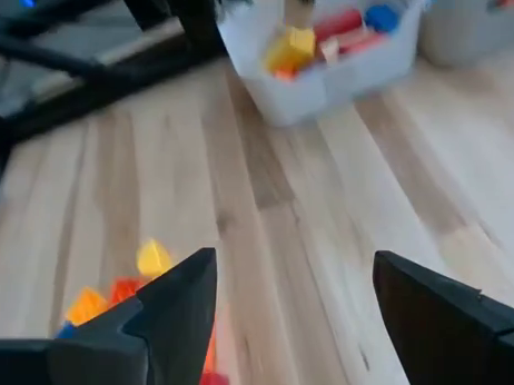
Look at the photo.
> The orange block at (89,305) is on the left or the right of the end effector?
Left
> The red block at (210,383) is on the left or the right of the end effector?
Left
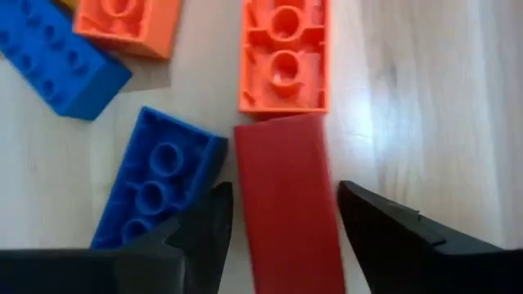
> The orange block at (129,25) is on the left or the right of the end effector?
Left
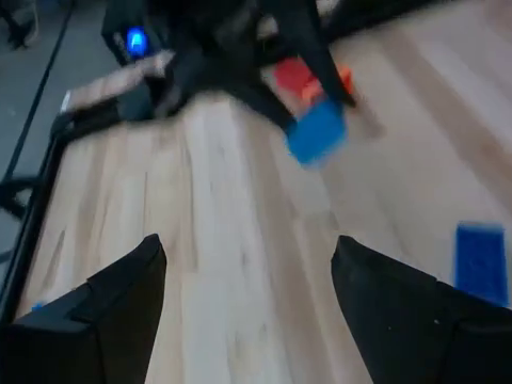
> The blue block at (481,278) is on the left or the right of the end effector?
Right
